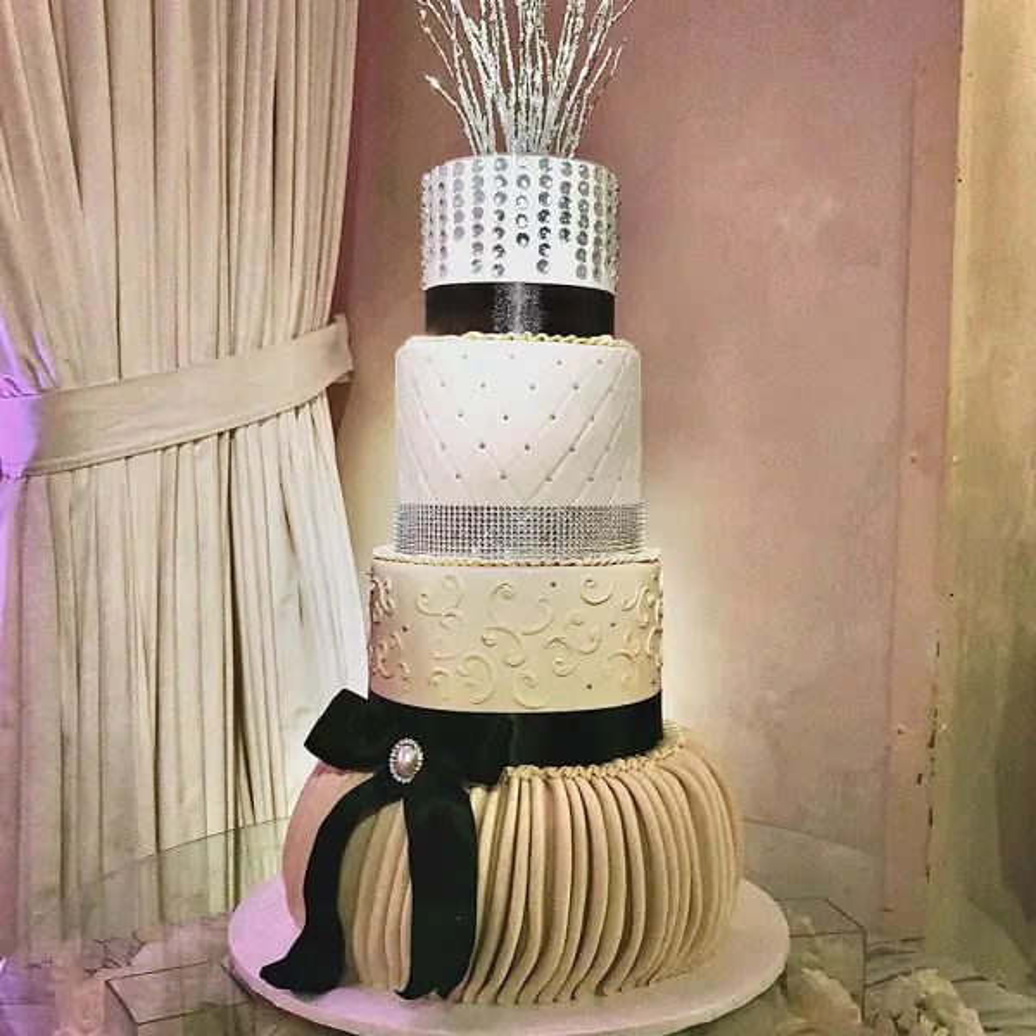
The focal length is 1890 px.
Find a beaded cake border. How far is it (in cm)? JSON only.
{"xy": [517, 563], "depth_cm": 148.2}
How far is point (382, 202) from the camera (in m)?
2.069
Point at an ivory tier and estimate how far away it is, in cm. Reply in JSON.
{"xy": [553, 876], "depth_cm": 141.1}
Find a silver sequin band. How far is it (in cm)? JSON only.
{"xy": [518, 530], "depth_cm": 149.6}
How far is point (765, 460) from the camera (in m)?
1.930
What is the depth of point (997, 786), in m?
1.835
